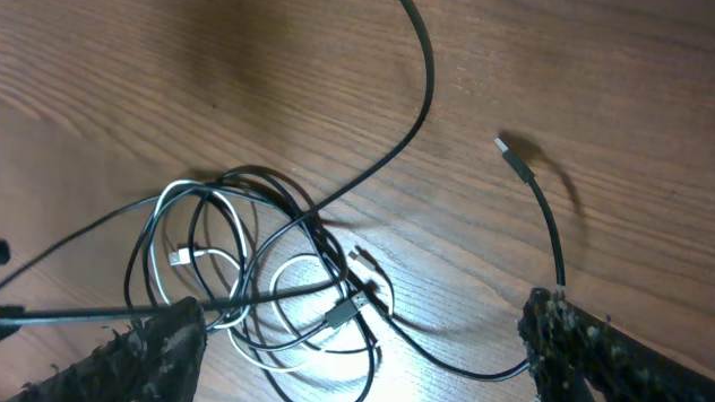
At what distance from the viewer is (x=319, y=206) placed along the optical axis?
0.300 meters

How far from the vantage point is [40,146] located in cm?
39.0

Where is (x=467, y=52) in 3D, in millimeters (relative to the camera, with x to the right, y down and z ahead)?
(77, -104, 255)

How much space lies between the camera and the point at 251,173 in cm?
31.7

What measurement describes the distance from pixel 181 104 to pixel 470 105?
0.821 feet

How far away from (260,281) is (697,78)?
1.123 feet

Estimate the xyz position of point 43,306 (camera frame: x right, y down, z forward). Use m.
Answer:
(-0.365, 0.123, 0.421)

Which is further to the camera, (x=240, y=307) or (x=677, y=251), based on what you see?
(x=240, y=307)

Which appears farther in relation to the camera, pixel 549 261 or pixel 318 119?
pixel 318 119

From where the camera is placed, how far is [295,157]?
0.303 m

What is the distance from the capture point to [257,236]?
1.060 ft

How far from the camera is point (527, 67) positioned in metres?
0.245

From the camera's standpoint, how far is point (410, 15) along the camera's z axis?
10.34 inches

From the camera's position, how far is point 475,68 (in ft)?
0.835

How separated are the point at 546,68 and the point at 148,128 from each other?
34.0cm

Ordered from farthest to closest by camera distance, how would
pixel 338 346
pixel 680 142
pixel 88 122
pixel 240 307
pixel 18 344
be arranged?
pixel 18 344 → pixel 88 122 → pixel 240 307 → pixel 338 346 → pixel 680 142

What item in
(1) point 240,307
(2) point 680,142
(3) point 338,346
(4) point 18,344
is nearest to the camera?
(2) point 680,142

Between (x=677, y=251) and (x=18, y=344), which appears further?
(x=18, y=344)

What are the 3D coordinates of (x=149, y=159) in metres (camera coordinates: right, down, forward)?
(-0.199, -0.040, 0.348)

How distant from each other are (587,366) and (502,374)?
9.22 inches

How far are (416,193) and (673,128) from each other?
164 millimetres

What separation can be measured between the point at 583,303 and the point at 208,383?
340mm

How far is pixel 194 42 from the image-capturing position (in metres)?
0.318
